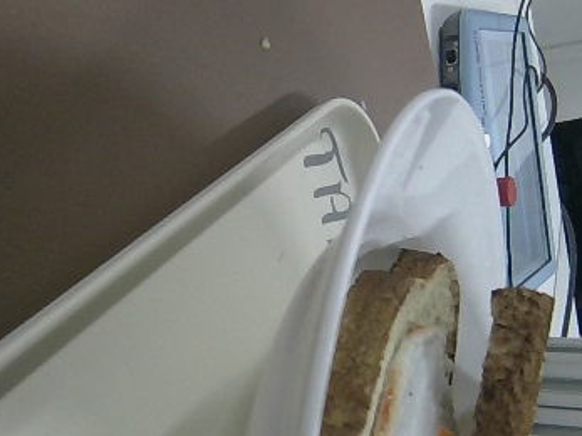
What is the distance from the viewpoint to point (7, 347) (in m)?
0.179

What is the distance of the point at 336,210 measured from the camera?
0.329m

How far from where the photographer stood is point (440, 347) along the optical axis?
25.2 cm

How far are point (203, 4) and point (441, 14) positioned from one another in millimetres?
590

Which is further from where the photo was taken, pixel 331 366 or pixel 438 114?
pixel 438 114

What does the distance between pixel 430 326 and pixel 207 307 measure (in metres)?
0.070

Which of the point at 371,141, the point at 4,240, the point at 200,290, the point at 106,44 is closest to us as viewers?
the point at 4,240

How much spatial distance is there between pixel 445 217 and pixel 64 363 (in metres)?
0.150

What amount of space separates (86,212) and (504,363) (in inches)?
4.79

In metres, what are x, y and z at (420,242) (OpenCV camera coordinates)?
(0.045, 0.009, 0.277)

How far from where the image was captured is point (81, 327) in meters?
0.201

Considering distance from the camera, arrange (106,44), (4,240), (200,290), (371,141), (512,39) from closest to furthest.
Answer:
(4,240) < (106,44) < (200,290) < (371,141) < (512,39)

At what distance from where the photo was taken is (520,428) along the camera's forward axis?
0.228 m

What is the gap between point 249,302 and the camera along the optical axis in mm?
271

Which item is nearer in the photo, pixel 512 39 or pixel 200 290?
pixel 200 290

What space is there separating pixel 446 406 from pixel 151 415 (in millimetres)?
96

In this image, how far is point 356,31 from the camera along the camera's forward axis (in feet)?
1.192

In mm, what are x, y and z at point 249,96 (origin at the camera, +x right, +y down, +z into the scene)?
(-15, -44, 282)

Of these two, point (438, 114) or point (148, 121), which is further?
point (438, 114)

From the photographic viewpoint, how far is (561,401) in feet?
1.558

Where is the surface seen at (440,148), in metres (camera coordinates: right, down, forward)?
(0.051, -0.024, 0.274)

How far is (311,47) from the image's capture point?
32.5 centimetres

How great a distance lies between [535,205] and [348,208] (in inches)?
28.67
